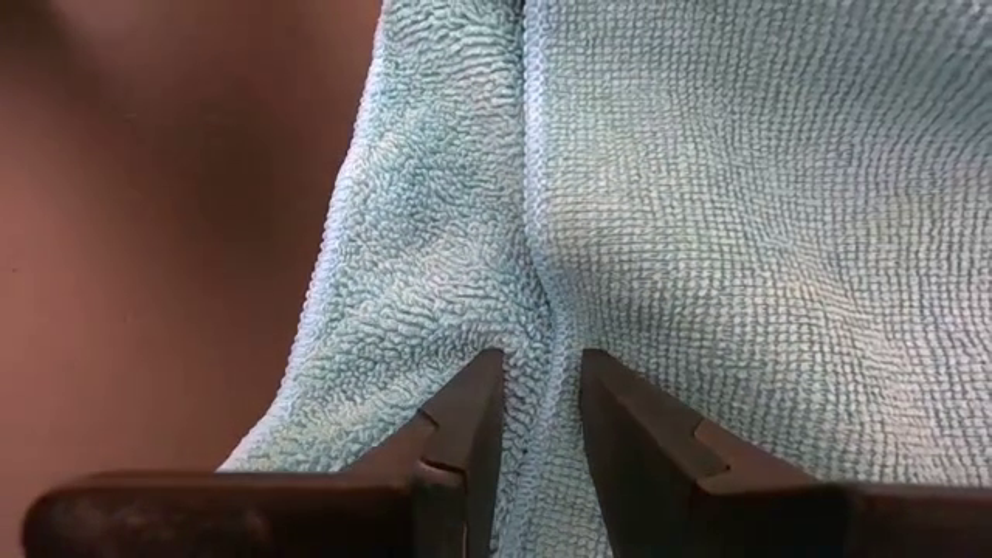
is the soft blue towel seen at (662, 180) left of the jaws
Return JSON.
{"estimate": false}
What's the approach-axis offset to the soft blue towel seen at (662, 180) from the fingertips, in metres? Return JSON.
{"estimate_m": 0.020}
